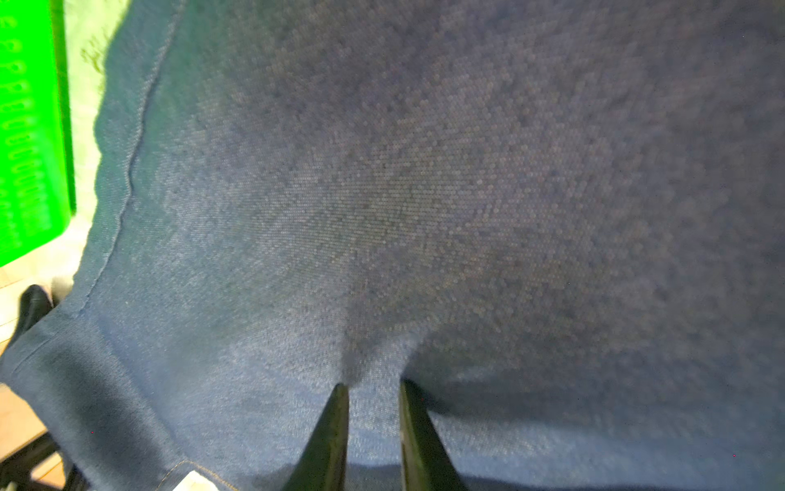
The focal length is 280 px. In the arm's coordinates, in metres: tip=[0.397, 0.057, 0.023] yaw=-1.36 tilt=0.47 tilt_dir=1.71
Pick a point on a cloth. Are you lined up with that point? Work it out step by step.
Cloth: pixel (425, 212)
Where the gripper would land: (373, 393)
Offset right in the image ≈ 0.012 m
Offset up in the image ≈ 0.063 m
Image right, in the arm's axes = (cos(yaw), sin(yaw)) = (cos(-1.36), sin(-1.36)) = (0.209, -0.978)
Image up, in the arm's axes = (-sin(yaw), cos(yaw)) = (0.978, 0.209)
Move = offset right × image right + offset up × image up = 0.012 × (0.209, -0.978) + 0.063 × (0.978, 0.209) = (0.064, 0.001) m
New position = tip + move = (0.397, 0.057) + (0.064, 0.001) = (0.461, 0.058) m
Length of the move = √(0.064² + 0.001²) = 0.064 m
Lined up (within 0.02 m)? 0.064 ≥ 0.02, so no
